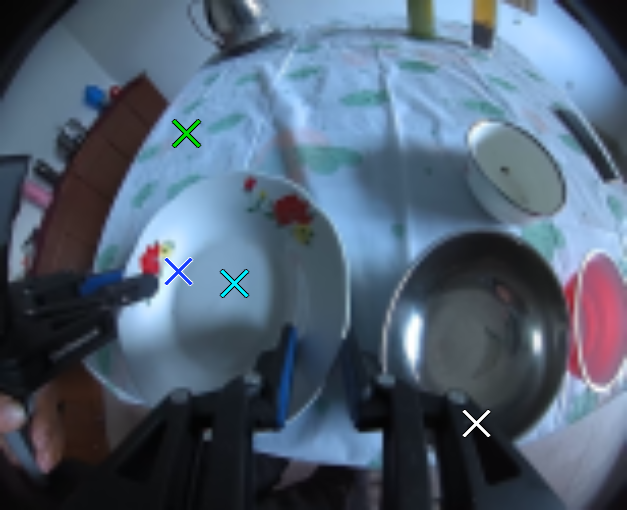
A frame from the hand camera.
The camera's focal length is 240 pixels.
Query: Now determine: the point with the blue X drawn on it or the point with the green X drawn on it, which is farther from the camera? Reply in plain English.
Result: The point with the green X drawn on it is more distant.
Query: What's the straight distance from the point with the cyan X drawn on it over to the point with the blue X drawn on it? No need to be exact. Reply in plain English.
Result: That's roughly 0.05 meters.
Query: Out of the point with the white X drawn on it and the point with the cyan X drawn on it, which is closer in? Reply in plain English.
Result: The point with the white X drawn on it is in front.
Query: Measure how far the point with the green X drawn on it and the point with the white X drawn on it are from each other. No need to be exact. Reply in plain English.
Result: Estimated: 0.47 meters.
